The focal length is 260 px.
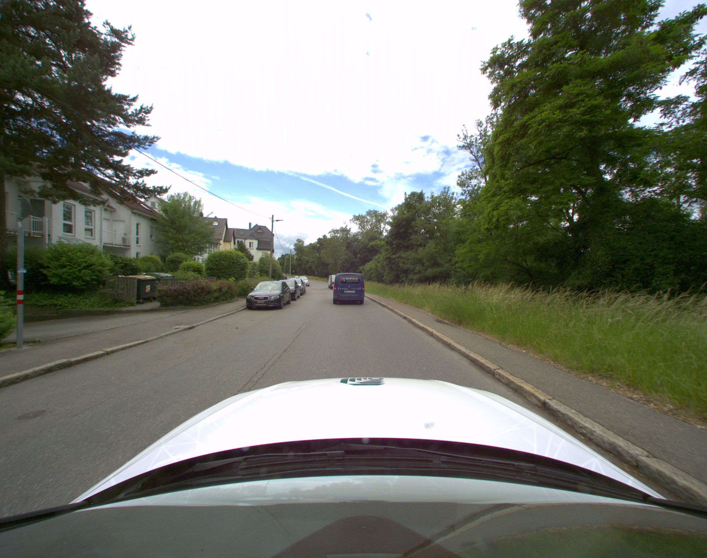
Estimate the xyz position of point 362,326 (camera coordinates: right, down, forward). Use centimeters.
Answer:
(14, 155, 841)

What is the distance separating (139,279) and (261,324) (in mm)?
7831

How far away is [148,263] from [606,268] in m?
26.8

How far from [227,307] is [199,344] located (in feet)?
23.2

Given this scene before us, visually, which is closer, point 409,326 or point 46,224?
point 409,326

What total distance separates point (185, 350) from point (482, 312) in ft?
25.6

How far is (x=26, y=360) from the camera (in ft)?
15.5

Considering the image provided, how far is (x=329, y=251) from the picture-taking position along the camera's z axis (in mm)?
75373

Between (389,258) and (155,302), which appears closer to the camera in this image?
(155,302)

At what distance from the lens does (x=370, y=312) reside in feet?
40.3

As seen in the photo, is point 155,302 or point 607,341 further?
point 155,302

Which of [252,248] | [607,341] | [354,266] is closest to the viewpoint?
[607,341]

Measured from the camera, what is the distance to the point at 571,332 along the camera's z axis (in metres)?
5.06

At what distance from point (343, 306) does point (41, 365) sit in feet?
36.3

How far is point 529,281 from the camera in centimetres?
1507

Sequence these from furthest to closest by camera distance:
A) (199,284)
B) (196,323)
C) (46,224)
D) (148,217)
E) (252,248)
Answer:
(252,248) > (148,217) > (46,224) > (199,284) > (196,323)

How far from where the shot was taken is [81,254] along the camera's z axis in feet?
36.7

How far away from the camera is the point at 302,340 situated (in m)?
6.60

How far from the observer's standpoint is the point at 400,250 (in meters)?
27.3

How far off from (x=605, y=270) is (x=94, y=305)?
67.0ft

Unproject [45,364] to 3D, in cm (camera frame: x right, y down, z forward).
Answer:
(-537, 148, 454)

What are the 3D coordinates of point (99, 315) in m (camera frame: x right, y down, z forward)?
(-10.68, 1.54, 10.93)

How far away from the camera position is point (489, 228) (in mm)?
11712
